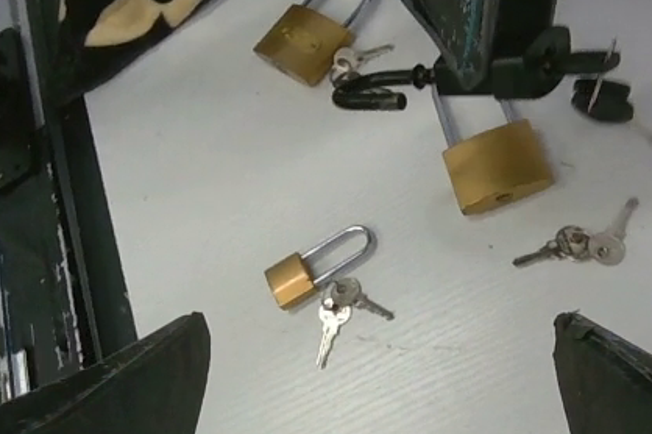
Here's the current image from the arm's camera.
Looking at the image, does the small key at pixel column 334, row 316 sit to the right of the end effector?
No.
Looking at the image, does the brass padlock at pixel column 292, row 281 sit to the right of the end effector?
No.
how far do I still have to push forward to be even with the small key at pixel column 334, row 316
Something like 13.0 cm.
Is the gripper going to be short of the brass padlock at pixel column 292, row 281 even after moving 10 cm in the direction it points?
Yes.
